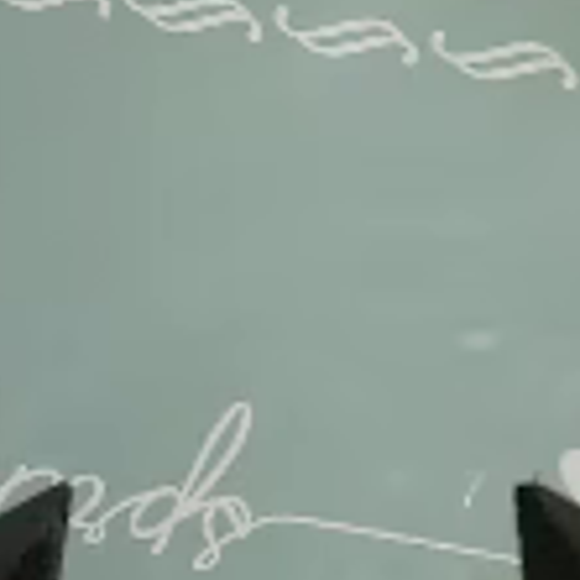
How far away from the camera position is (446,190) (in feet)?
0.905

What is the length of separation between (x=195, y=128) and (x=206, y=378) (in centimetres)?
6.1

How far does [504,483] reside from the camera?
290mm

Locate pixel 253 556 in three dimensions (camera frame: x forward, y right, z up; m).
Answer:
(0.302, -0.009, -0.067)

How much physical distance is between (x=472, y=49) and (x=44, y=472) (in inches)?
5.86

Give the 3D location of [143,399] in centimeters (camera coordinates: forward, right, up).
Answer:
(29.7, -3.6, -2.7)

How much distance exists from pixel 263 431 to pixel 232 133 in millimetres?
73

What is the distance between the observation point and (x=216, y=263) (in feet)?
0.940

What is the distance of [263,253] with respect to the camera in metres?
0.285

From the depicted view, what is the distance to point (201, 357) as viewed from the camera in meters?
0.293

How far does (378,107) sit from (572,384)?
0.079 m

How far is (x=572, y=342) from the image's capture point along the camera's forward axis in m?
0.280

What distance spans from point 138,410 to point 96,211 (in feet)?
0.166

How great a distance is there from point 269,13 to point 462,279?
7.6cm

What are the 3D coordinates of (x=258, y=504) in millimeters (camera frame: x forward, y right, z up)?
(299, -8, -54)

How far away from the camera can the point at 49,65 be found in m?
0.281

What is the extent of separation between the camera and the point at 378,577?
11.78 inches

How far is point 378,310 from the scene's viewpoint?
28.4 centimetres
